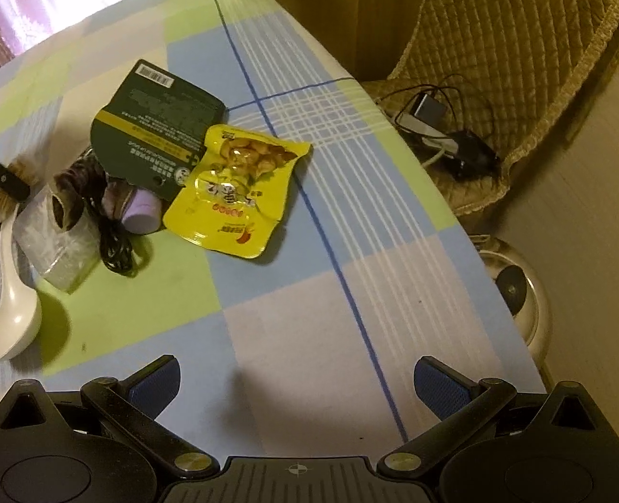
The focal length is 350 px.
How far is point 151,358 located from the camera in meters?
0.21

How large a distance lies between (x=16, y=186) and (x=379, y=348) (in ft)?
1.09

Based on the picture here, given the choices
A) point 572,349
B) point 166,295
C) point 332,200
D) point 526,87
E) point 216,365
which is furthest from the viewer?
point 572,349

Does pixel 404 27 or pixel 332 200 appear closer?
pixel 332 200

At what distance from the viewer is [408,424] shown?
18.7 cm

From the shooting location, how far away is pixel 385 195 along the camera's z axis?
10.12 inches

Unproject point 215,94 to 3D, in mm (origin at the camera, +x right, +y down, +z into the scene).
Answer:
(-90, -155, 318)

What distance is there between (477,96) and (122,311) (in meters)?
0.74

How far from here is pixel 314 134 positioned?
287 millimetres

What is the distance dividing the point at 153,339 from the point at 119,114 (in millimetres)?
165

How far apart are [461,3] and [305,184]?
630 millimetres

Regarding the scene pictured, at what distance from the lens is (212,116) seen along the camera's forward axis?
0.926ft

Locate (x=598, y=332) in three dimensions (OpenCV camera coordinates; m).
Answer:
(0.653, 0.167, 0.592)

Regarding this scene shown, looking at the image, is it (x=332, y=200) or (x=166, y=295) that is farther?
(x=332, y=200)

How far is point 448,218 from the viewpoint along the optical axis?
247mm

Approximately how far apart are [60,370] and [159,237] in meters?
0.13

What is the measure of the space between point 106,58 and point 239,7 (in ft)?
0.64

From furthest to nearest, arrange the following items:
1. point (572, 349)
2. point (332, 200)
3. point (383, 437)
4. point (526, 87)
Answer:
point (572, 349)
point (526, 87)
point (332, 200)
point (383, 437)

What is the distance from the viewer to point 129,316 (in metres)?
0.22

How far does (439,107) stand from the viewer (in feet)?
2.21

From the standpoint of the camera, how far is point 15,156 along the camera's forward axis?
1.023 feet

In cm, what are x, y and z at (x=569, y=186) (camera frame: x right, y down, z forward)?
(54.4, -14.4, 59.4)

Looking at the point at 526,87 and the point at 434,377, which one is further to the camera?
the point at 526,87
